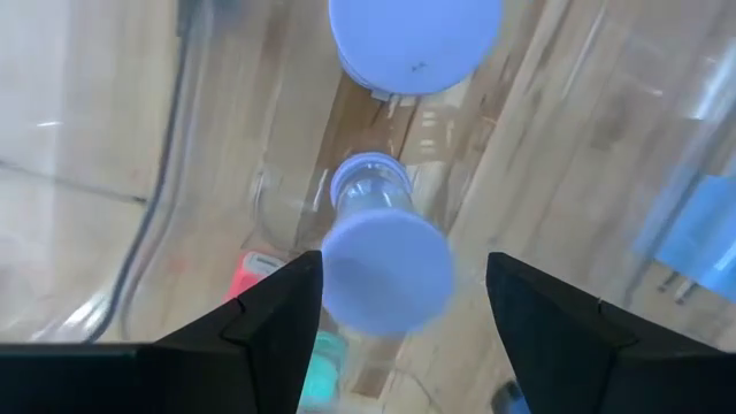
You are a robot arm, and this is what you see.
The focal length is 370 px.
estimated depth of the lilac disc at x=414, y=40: 0.096 m
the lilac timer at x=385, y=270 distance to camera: 0.116 m
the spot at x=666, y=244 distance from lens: 0.222 m
